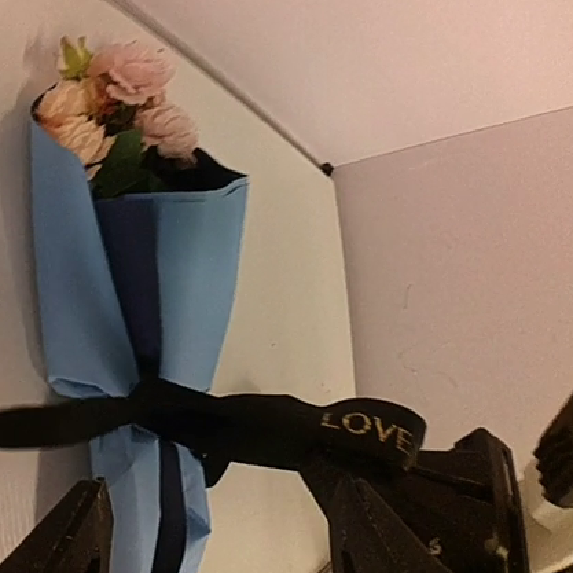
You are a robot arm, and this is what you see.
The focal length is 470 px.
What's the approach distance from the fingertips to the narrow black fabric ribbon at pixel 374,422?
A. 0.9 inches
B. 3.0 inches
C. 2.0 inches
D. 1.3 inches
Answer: C
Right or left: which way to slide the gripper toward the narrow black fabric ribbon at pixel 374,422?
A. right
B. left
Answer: A
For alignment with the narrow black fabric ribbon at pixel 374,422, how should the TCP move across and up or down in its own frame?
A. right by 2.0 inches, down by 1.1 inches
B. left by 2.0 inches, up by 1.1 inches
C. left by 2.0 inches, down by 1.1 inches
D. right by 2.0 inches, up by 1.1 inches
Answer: A
